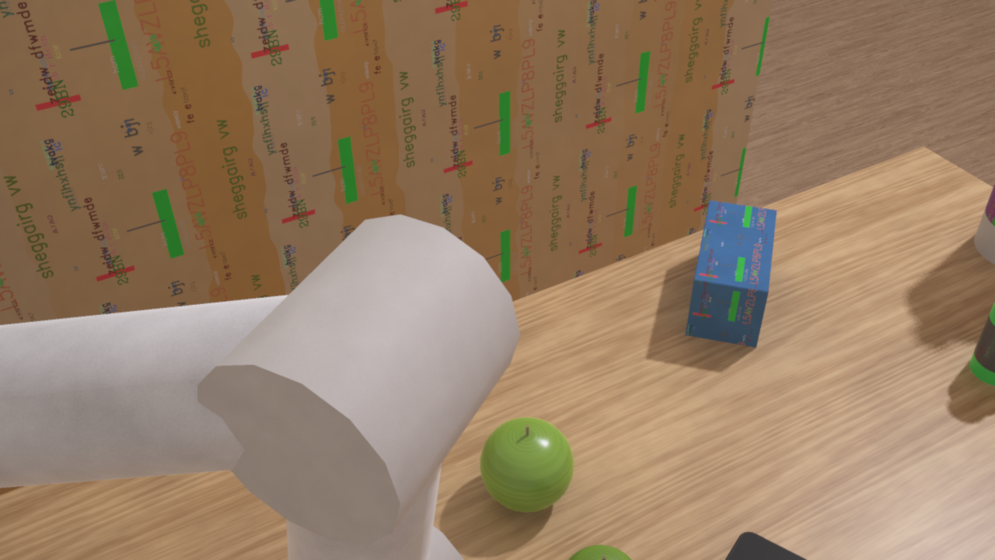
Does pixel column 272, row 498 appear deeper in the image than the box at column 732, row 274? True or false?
False

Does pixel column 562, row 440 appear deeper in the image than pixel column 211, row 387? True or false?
True

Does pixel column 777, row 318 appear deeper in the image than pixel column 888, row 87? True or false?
False

